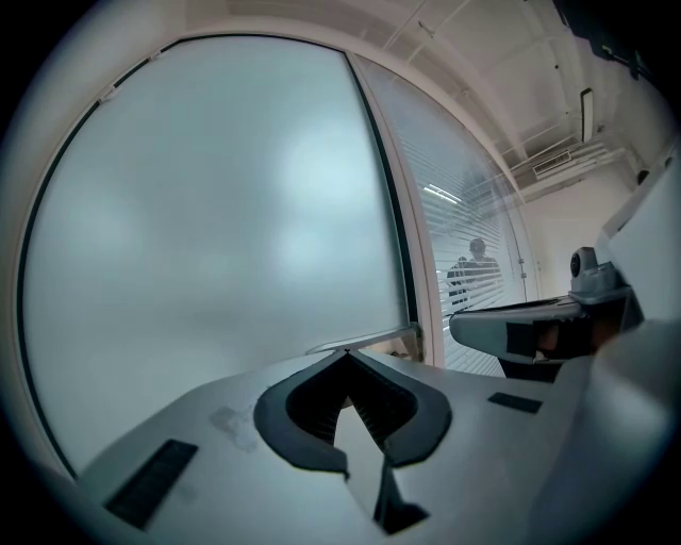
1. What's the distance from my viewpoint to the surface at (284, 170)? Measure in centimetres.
Around 22.8 centimeters
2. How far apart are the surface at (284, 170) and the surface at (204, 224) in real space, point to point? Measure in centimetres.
Around 14.6 centimeters
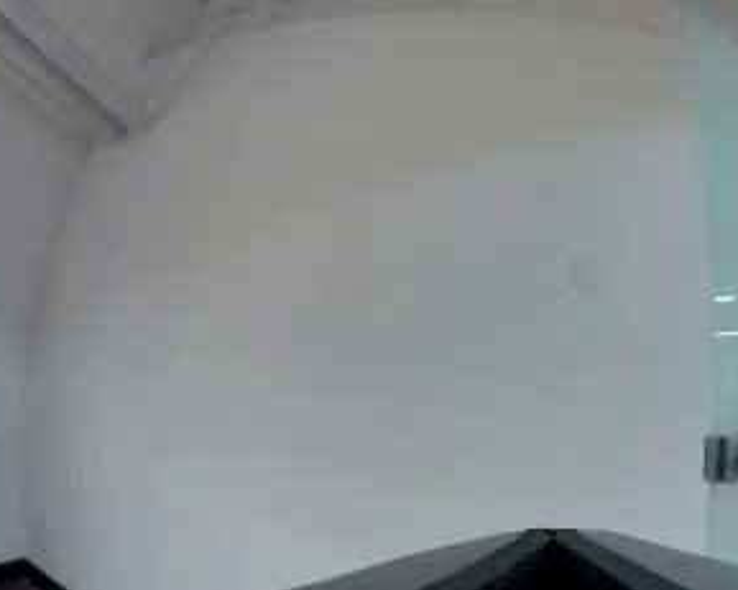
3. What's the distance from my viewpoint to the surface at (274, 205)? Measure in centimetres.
Around 132.9 centimeters
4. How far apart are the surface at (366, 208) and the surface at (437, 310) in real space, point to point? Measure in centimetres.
Around 39.0 centimeters
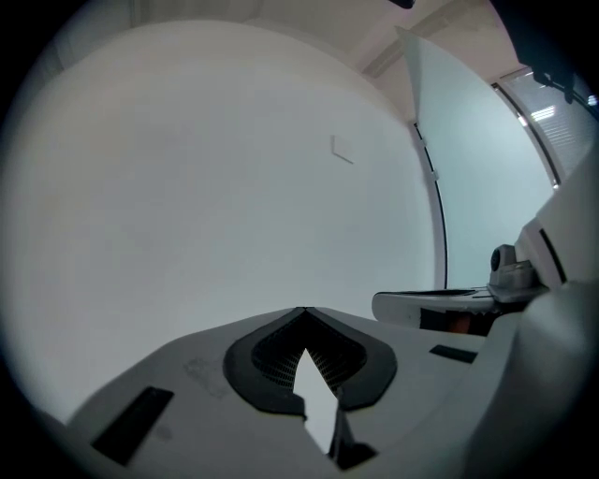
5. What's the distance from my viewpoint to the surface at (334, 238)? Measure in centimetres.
Around 35.6 centimeters
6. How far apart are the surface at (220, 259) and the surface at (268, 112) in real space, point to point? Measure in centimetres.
Around 39.6 centimeters
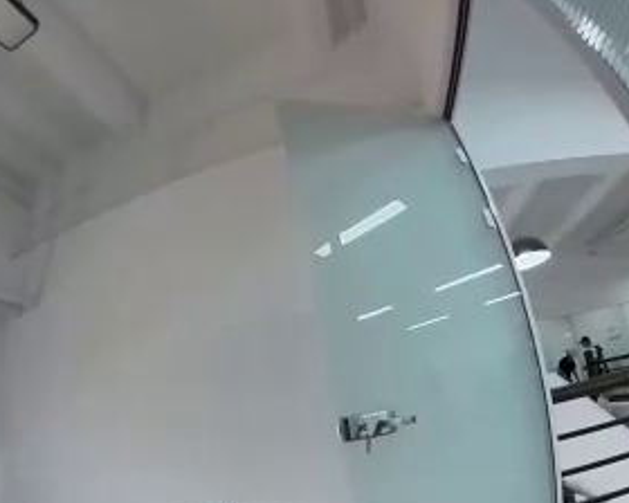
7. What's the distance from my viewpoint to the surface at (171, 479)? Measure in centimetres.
Around 129.0 centimeters
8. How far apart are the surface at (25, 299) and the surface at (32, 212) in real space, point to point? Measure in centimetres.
Around 91.1 centimeters
